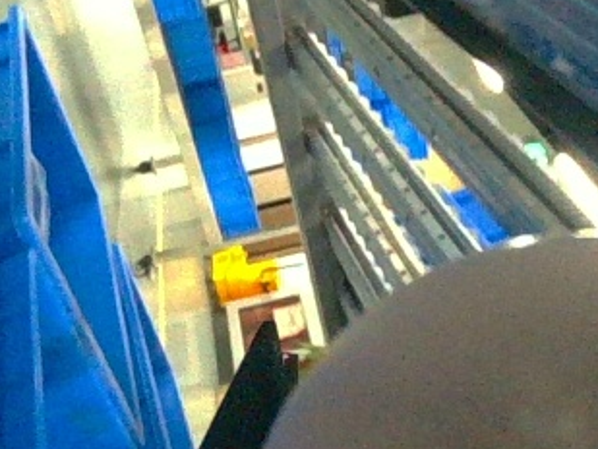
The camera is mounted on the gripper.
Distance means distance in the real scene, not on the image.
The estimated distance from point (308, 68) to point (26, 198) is 51.7 cm.
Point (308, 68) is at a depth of 108.3 cm.
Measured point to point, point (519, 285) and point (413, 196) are 75.6 cm apart.
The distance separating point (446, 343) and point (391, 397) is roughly 0.8 cm.
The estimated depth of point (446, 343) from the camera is 8.1 cm.
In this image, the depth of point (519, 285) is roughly 8.3 cm.
